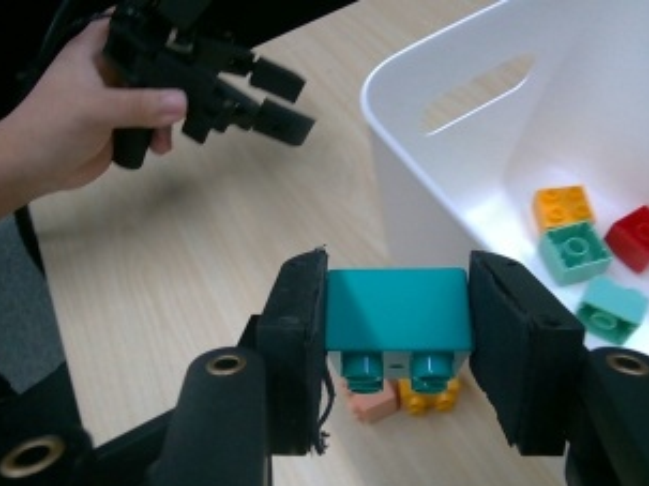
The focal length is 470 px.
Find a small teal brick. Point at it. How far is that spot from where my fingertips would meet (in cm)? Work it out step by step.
Where the fingertips would meet: pixel (393, 283), depth ≈ 11.2 cm
Small teal brick: pixel (611, 309), depth ≈ 25.7 cm
Forward = object depth − fingertip depth = 25.7 − 11.2 = 14.5 cm
Right of the fingertips ≈ 13.2 cm
Down from the fingertips ≈ 2.3 cm
Straight-line distance = √(forward² + right² + down²) = √(14.5² + 13.2² + 2.3²) = 19.7 cm
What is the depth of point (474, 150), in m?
0.31
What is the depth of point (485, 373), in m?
0.09
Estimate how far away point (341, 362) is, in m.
0.10
